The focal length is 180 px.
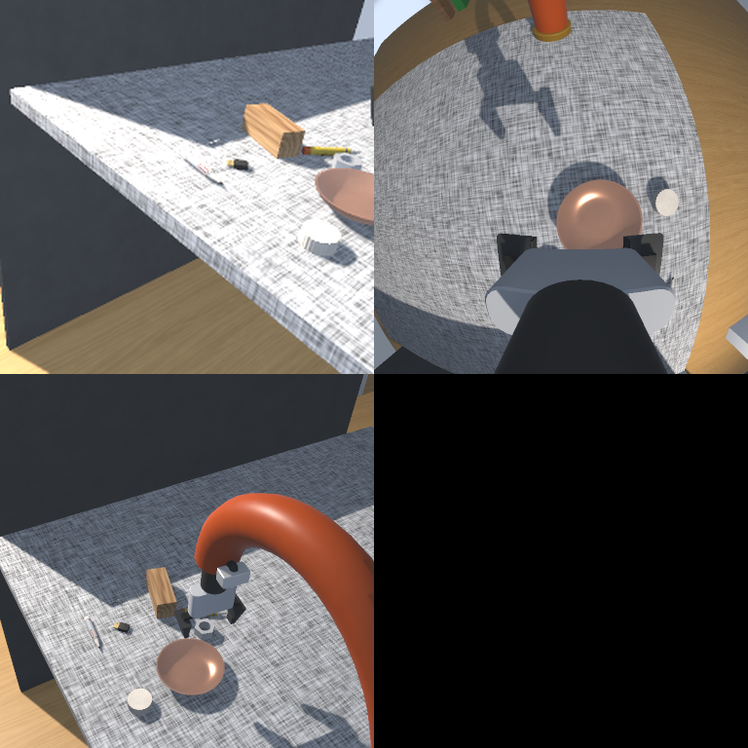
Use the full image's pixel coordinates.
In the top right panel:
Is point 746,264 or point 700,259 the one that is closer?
point 700,259

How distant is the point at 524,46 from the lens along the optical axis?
0.31 metres

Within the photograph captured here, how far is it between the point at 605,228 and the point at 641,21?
51.7 centimetres

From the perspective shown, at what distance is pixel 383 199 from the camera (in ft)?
1.12

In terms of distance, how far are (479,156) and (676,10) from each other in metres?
2.65

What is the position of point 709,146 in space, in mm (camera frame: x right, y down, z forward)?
(1112, -313, 979)

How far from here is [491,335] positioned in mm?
296

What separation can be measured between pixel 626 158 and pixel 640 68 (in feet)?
0.66

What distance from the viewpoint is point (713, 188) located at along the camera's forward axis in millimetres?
968

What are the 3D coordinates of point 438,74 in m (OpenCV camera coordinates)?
(-0.339, -0.296, 0.332)

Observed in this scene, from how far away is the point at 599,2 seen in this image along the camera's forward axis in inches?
43.67

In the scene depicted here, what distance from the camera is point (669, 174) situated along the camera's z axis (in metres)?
0.27

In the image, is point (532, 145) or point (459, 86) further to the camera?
point (459, 86)

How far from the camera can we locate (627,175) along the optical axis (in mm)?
277

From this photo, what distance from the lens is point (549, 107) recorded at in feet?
0.96

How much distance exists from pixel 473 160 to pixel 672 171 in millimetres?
364
